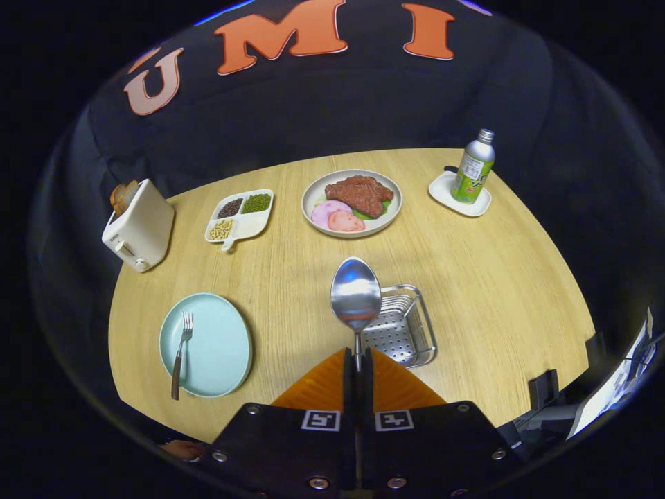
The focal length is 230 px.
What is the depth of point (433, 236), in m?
0.413
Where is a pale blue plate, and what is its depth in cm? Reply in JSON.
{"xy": [215, 344], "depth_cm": 30.2}
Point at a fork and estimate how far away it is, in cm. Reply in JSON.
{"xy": [181, 351], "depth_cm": 28.4}
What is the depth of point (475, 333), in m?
0.301
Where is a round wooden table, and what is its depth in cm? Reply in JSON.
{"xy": [499, 277], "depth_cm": 35.2}
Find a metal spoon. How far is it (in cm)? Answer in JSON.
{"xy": [355, 294], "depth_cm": 16.2}
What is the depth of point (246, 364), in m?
0.273
